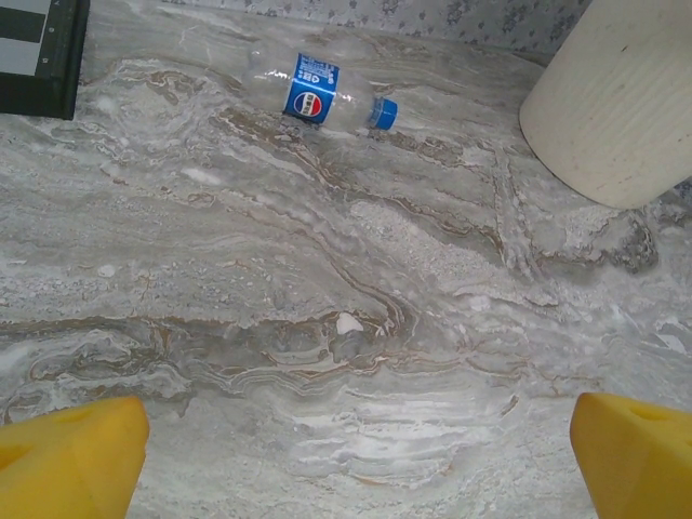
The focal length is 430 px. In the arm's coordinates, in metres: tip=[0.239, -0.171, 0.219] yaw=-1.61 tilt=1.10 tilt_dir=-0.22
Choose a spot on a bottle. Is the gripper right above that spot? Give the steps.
Bottle: pixel (287, 81)
Where the gripper would land: (244, 508)
Gap right in the image ~ -0.019 m (measured parallel to the ground, though from here the point appears right of the landing spot)
Gap up in the image ~ 0.346 m
Image right, in the arm's axes = (cos(yaw), sin(yaw)) = (cos(-1.61), sin(-1.61)) = (-0.039, -0.999)
Image up, in the arm's axes = (-sin(yaw), cos(yaw)) = (0.999, -0.039)
Move = gap right * image right + gap up * image up = -0.019 * (-0.039, -0.999) + 0.346 * (0.999, -0.039) = (0.346, 0.005) m
Goal = tip + move = (0.239, -0.171) + (0.346, 0.005) = (0.585, -0.166) m
Distance to move = sqrt(0.346**2 + 0.005**2) = 0.346 m
Lined up (within 0.02 m)? 0.346 >= 0.02, so no
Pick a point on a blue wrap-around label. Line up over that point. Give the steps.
Blue wrap-around label: pixel (316, 78)
Where the gripper would land: (244, 508)
Gap right in the image ~ 0.007 m
Gap up in the image ~ 0.349 m
Image right, in the arm's axes = (cos(yaw), sin(yaw)) = (cos(-1.61), sin(-1.61)) = (-0.039, -0.999)
Image up, in the arm's axes = (-sin(yaw), cos(yaw)) = (0.999, -0.039)
Move = gap right * image right + gap up * image up = 0.007 * (-0.039, -0.999) + 0.349 * (0.999, -0.039) = (0.348, -0.021) m
Goal = tip + move = (0.239, -0.171) + (0.348, -0.021) = (0.587, -0.192) m
Distance to move = sqrt(0.348**2 + (-0.021)**2) = 0.349 m
Already lined up (within 0.02 m)? 0.349 >= 0.02, so no
